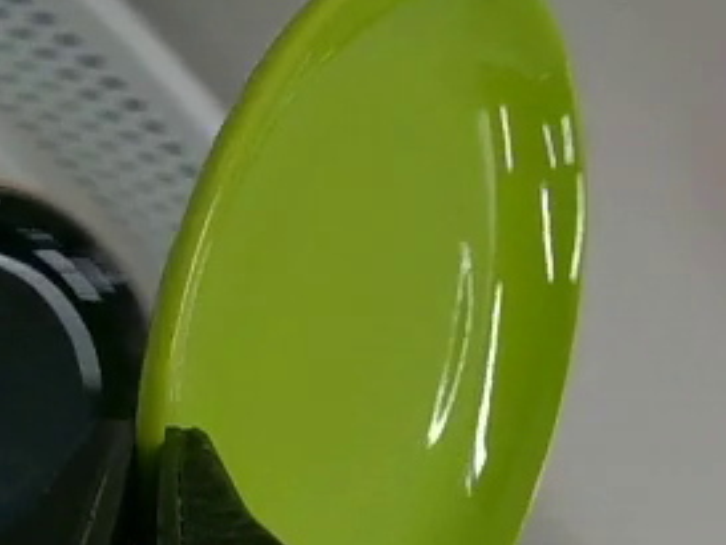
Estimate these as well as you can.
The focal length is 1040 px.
Is the spot at pixel 291,237 in excess of 34 cm from the lens? Return a boolean.

False

the spot at pixel 530,11 vs the spot at pixel 121,394, which is further away

spot at pixel 121,394

When you look at this photo, can you tell me which of the two, the spot at pixel 81,35 or the spot at pixel 328,187, is positioned farther away from the camera that took it?

spot at pixel 81,35

camera to the spot at pixel 437,498 distance pls
Use centimetres. Number only.

20.9

how far between the spot at pixel 328,187 and the spot at pixel 41,485
Use centimetres. Number only.

23.4

please estimate depth for the spot at pixel 41,485
Use centimetres. Number only.

35.3

Could you work out the distance between the spot at pixel 291,237 and the spot at pixel 437,498? Use centimetres. Number only.

7.6

